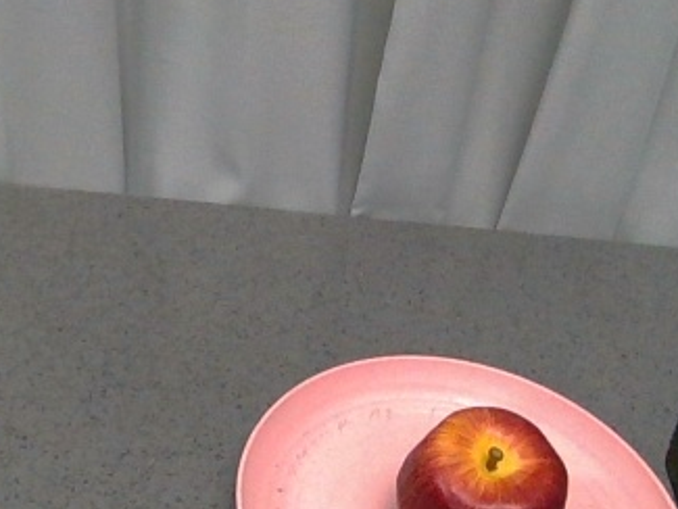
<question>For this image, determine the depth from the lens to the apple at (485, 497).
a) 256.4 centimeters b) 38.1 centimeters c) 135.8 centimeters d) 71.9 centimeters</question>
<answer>b) 38.1 centimeters</answer>
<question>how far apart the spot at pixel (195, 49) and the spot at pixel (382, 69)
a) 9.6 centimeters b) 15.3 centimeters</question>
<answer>b) 15.3 centimeters</answer>
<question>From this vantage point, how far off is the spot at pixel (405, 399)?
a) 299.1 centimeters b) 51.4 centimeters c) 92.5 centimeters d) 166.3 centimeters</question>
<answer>b) 51.4 centimeters</answer>
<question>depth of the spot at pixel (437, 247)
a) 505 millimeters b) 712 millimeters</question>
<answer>b) 712 millimeters</answer>
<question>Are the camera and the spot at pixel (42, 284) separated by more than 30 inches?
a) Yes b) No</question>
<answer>b) No</answer>
